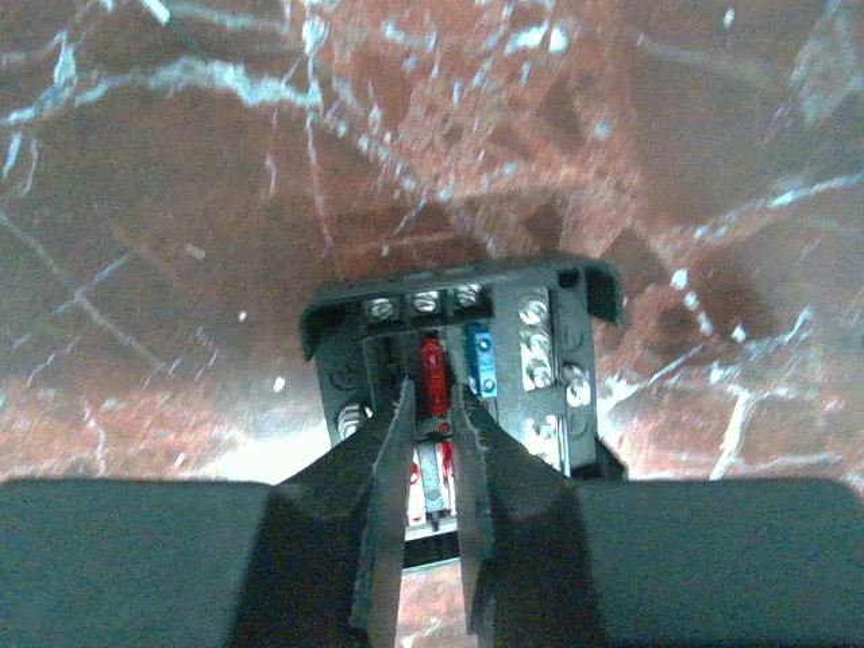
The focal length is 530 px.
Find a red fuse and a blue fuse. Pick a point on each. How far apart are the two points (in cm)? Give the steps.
Red fuse: pixel (434, 354), depth: about 15.0 cm
Blue fuse: pixel (481, 350), depth: about 14.9 cm
Offset across the image: about 1.3 cm
Depth offset = 15.0 - 14.9 = 0.1 cm
Distance = sqrt(offset across the image^2 + depth offset^2) = sqrt(1.3^2 + 0.1^2) = 1.3 cm
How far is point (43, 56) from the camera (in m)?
0.140
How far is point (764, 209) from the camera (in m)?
0.181
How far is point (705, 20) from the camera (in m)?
0.164
